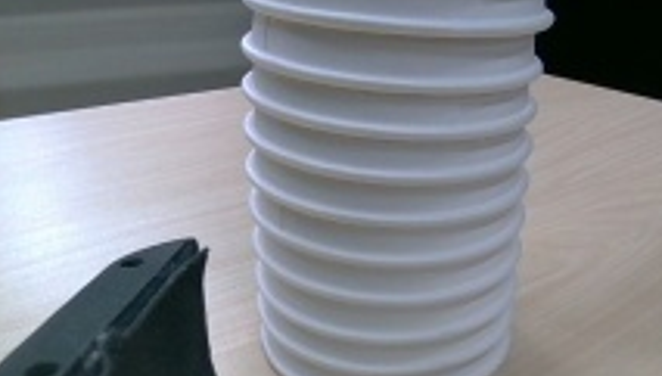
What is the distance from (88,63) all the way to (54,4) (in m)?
0.143

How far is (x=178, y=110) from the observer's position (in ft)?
1.723

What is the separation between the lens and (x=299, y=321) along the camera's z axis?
7.90 inches

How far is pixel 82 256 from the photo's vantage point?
299mm

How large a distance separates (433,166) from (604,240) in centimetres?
16.8

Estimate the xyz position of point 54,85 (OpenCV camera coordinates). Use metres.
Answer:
(-0.616, -0.227, 1.601)

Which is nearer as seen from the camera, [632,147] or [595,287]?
[595,287]

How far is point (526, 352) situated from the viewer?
225mm

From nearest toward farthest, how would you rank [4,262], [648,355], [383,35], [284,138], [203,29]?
[383,35], [284,138], [648,355], [4,262], [203,29]

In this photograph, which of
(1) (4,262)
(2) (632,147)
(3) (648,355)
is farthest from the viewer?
(2) (632,147)

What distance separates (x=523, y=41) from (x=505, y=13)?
0.014 m

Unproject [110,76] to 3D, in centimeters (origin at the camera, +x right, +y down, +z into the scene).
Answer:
(-51.4, -26.0, 167.0)

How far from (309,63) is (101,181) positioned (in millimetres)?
245

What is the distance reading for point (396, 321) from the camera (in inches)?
7.52

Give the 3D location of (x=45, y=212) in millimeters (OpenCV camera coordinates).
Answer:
(-137, 13, 342)

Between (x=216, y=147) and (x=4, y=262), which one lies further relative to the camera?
(x=216, y=147)

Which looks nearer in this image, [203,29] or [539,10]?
[539,10]

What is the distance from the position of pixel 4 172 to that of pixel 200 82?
4.742 ft

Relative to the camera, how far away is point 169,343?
8.9 cm

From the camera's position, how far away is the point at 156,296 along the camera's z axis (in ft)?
0.282

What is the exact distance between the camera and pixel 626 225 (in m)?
0.320

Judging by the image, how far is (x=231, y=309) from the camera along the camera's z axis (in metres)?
0.257

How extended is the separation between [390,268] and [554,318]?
0.095 metres
